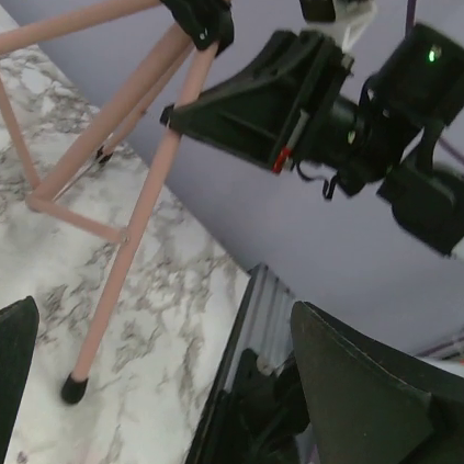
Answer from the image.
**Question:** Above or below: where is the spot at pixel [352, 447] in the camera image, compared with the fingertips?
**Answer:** Below.

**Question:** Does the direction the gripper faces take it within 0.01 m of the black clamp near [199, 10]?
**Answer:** Nope.

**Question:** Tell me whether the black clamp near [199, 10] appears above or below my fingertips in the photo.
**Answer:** Above.

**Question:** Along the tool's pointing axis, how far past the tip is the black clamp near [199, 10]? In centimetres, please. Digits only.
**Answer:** 21.8

